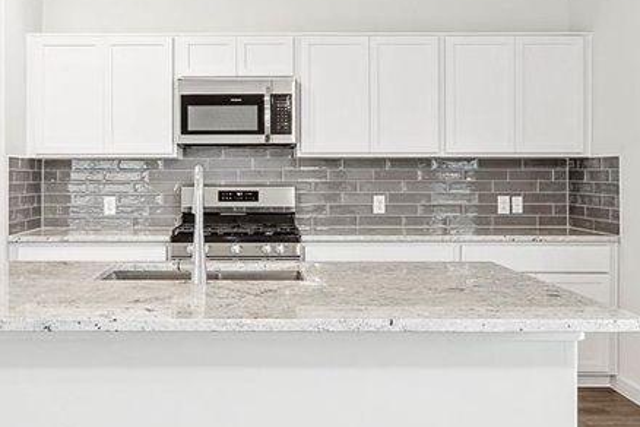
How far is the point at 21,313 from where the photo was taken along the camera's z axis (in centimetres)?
200

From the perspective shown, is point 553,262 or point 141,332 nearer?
point 141,332

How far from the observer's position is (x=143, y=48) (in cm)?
482

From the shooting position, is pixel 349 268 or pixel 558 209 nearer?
pixel 349 268

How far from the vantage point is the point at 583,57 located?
5.16m

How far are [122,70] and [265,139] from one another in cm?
100

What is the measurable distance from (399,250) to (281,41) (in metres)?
1.48

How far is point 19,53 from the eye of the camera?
4594 mm

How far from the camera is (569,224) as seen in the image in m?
5.55

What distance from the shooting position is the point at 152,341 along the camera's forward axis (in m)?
2.27

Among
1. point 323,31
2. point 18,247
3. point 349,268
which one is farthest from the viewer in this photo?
point 323,31

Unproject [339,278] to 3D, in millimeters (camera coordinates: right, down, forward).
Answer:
(60, 216, 2688)

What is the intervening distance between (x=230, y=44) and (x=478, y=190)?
6.35 ft

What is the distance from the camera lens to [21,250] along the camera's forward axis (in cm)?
448

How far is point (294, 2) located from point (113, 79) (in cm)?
135

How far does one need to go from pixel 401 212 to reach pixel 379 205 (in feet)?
0.51

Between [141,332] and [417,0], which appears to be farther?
[417,0]

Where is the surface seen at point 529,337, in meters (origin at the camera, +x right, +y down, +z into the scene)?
(0.59, 0.35, 2.35)

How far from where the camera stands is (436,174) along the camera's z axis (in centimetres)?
542

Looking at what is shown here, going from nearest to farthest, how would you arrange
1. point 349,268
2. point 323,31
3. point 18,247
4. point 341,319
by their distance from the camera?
point 341,319 < point 349,268 < point 18,247 < point 323,31

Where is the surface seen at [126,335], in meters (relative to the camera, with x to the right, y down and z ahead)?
(-0.56, 0.35, 2.26)

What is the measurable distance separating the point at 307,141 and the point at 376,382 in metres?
2.82

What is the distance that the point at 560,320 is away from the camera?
212 cm
